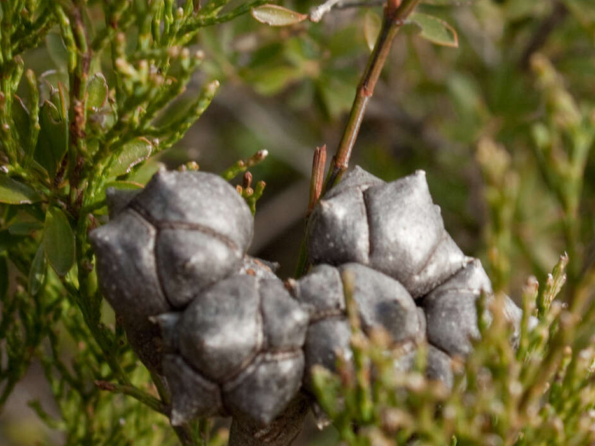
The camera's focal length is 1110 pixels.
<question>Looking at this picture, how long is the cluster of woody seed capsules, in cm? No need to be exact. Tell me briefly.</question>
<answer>Best guess, 3 cm.</answer>
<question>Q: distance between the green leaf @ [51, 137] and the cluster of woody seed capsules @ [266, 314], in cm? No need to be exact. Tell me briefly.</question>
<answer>They're about 3 cm apart.</answer>
